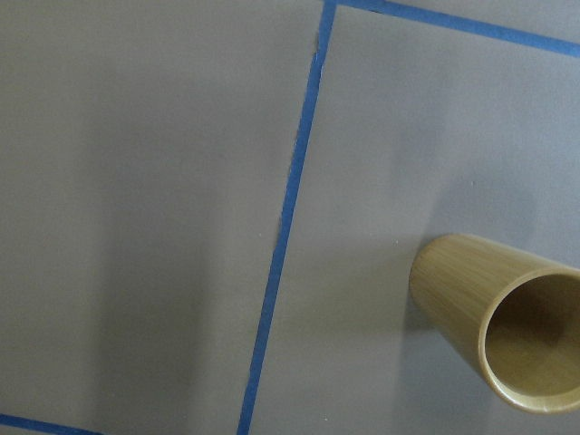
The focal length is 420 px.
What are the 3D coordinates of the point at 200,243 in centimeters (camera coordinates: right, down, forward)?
(-7.5, 2.3, 34.7)

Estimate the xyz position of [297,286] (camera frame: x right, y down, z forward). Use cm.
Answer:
(0.6, 6.0, 35.3)

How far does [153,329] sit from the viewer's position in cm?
35.4

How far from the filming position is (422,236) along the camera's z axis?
0.350 meters

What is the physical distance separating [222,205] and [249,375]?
149 millimetres

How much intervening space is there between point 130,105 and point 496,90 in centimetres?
29.3

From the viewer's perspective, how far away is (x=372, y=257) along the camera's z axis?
351 mm

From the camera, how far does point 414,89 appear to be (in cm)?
33.7

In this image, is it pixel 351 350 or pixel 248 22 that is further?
pixel 351 350

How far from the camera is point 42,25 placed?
32.5cm

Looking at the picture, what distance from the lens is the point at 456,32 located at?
332 mm

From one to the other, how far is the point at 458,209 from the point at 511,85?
0.108 metres

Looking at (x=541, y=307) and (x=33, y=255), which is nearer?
(x=541, y=307)

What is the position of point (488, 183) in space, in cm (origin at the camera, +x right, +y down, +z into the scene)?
(16.3, -2.7, 34.7)

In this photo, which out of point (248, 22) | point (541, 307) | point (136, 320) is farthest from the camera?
point (136, 320)

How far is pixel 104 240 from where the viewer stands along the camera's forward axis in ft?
1.132

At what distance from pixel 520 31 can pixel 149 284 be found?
0.364 metres

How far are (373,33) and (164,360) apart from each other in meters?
0.320

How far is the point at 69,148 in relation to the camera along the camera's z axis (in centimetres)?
33.6

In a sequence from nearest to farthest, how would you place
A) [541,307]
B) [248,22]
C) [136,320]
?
1. [541,307]
2. [248,22]
3. [136,320]

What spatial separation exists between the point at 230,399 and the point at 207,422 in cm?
3.0

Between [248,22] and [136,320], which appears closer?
[248,22]

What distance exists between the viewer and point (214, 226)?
34.6cm
